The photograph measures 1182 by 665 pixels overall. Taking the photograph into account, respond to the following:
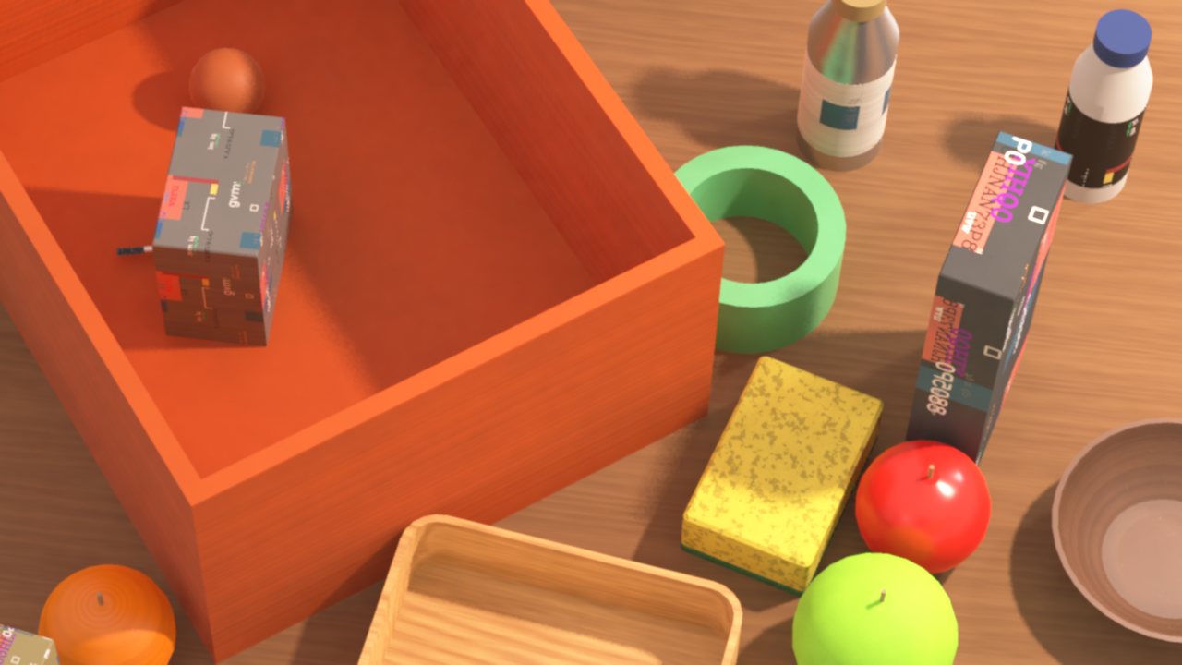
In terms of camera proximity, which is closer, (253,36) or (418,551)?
(418,551)

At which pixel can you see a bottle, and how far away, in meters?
(1105, 107), 1.871 meters

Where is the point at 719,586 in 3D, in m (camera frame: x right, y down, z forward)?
(0.066, 0.130, 1.761)

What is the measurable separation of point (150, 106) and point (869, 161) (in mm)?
411

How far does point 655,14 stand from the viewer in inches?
79.24

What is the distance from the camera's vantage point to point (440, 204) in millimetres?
1935

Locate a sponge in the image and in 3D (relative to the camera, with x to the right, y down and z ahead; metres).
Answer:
(781, 476), at (0.100, 0.076, 1.809)

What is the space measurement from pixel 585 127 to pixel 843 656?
1.018 ft

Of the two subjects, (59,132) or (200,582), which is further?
(59,132)

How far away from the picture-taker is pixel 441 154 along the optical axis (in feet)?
6.408

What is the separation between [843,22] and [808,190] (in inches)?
3.81

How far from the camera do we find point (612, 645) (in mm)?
1792

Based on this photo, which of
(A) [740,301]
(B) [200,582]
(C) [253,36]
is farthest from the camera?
(C) [253,36]

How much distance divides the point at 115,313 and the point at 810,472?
0.395 m

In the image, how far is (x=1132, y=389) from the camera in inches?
74.22

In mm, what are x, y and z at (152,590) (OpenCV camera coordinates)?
(-223, 131, 1747)

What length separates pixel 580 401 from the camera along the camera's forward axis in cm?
177.5

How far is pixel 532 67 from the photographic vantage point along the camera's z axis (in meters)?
1.841

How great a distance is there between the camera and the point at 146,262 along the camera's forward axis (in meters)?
1.910
